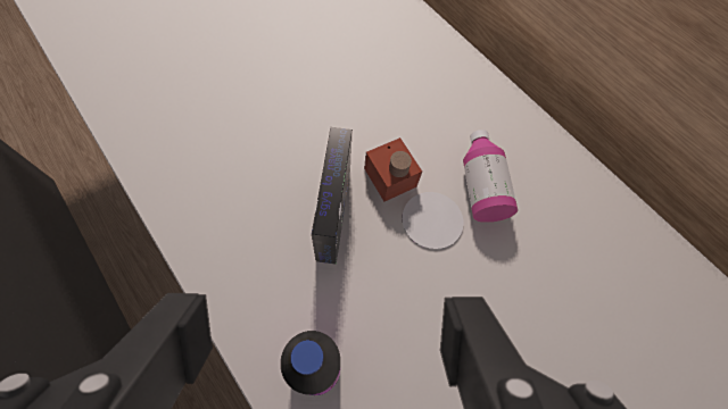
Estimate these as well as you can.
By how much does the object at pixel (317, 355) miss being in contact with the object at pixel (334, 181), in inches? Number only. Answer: 4.5
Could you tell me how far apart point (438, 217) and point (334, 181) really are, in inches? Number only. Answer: 7.8
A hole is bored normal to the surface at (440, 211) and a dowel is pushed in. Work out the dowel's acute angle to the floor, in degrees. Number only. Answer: 90
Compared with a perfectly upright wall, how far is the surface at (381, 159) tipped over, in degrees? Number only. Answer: 90
